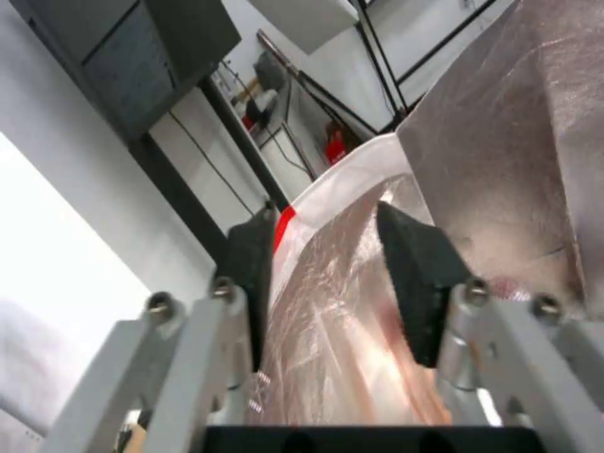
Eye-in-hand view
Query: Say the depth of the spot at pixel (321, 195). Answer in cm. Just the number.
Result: 24.2
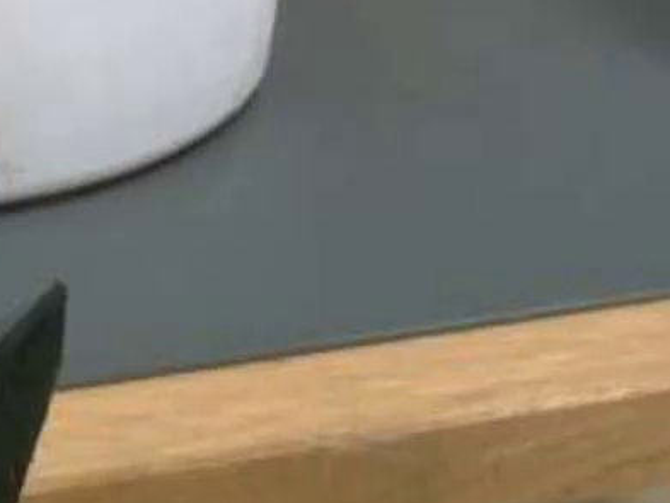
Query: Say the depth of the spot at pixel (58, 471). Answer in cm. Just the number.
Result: 15.0
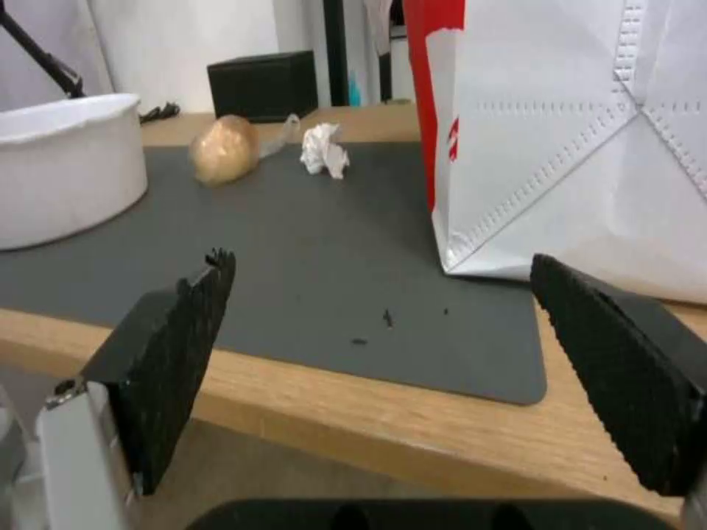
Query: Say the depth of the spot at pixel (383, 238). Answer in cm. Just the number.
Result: 32.7
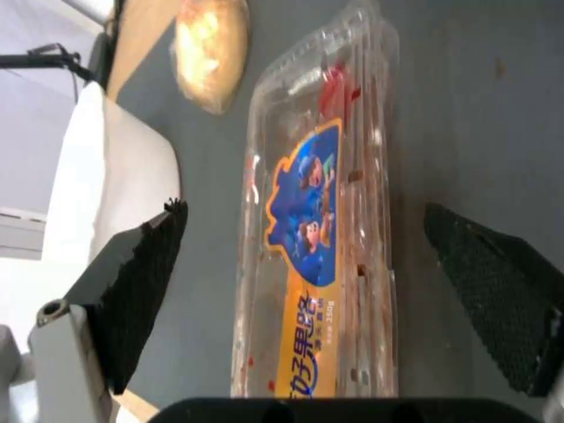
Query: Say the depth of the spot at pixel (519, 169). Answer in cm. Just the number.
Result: 12.0
